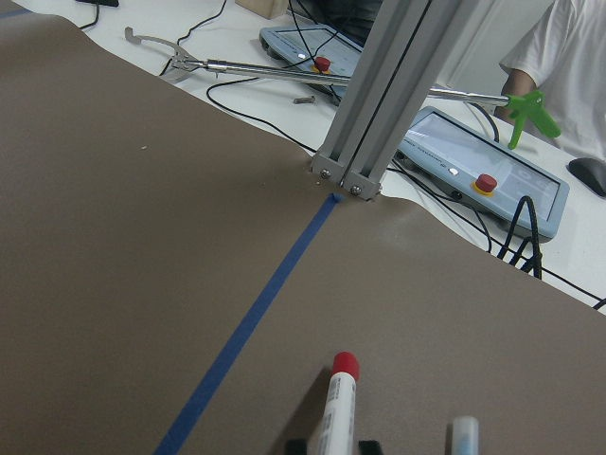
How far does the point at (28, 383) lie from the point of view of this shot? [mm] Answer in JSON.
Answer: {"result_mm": 222}
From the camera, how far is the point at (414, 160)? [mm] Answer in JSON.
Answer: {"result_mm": 693}
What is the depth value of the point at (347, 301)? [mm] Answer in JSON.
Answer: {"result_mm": 329}
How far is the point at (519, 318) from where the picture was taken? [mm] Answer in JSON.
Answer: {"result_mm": 377}
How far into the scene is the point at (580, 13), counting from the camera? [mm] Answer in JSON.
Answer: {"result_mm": 1132}
